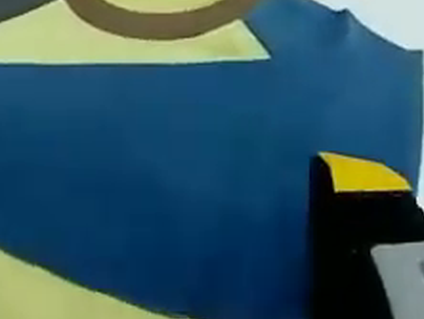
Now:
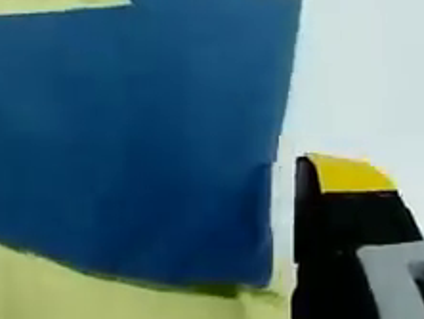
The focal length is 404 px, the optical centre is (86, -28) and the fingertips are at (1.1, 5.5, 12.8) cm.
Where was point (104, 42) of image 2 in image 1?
[236, 97]
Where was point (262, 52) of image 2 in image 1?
[391, 114]
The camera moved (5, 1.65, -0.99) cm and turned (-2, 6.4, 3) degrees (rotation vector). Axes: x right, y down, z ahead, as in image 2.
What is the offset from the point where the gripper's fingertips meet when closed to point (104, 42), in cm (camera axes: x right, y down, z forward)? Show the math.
Same point in image 1: (236, 97)
Lens distortion: too large to triangulate
Depth ≈ 19.7 cm
Right of the camera = (x − centre x) × depth / focal length = (104 − 86) × 19.7 / 404 = 0.9 cm
Down from the camera = (y − centre y) × depth / focal length = (42 − (-28)) × 19.7 / 404 = 3.4 cm
From the fingertips = (right, down, depth) − fingertips = (0.9, 3.4, 19.7) − (1.1, 5.5, 12.8) = (-0.2, -2.1, 6.9) cm
If I closed now, would that point be between the fingertips? no
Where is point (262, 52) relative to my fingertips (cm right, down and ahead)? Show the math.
Same point in image 1: (391, 114)
Lens distortion: too large to triangulate
Depth ≈ 17.2 cm
Right of the camera ≈ 8.1 cm
Down from the camera ≈ 3.7 cm
From the fingertips = (right, down, depth) − fingertips = (8.1, 3.7, 17.2) − (1.1, 5.5, 12.8) = (7.0, -1.8, 4.4) cm
If I closed now, would that point be between the fingertips? no
